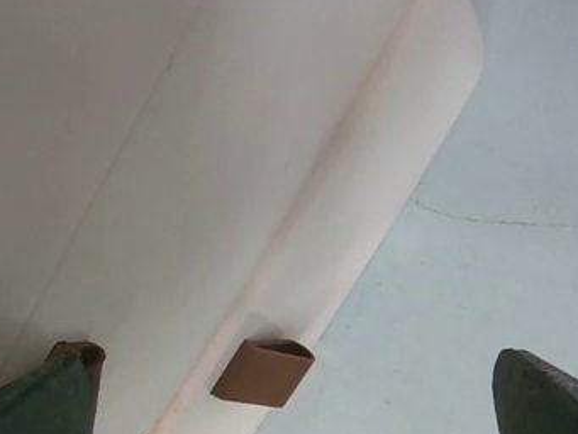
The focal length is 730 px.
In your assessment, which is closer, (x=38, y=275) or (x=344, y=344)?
(x=38, y=275)

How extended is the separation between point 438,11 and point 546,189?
80 millimetres

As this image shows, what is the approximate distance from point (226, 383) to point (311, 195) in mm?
66

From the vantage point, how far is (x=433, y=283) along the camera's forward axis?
25.6cm

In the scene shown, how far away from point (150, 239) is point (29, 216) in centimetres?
3.3

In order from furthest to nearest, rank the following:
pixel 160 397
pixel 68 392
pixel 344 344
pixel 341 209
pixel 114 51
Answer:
pixel 344 344, pixel 341 209, pixel 160 397, pixel 68 392, pixel 114 51

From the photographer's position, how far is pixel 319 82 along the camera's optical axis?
16.0cm

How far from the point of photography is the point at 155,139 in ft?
0.41

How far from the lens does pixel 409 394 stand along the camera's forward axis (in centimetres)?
25.5

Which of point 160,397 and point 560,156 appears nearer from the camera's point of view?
point 160,397

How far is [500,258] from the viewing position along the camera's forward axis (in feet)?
0.81

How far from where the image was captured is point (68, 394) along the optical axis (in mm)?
140

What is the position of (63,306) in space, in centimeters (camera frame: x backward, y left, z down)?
(-13.1, 4.1, 1.6)

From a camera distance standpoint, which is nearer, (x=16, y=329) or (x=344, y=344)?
(x=16, y=329)

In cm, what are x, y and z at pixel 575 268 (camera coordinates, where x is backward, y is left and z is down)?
(-23.8, -9.4, 1.7)

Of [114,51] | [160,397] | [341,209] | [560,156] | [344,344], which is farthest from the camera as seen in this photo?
[344,344]

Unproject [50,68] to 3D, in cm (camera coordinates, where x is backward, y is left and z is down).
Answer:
(-9.7, 3.1, -1.9)

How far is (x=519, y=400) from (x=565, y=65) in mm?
153

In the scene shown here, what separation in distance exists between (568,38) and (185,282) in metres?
0.16

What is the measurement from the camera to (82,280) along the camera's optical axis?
13.1 cm

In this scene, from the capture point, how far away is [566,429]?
108mm

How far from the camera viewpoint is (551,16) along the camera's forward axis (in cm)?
25.2

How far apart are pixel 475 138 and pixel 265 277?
0.331ft
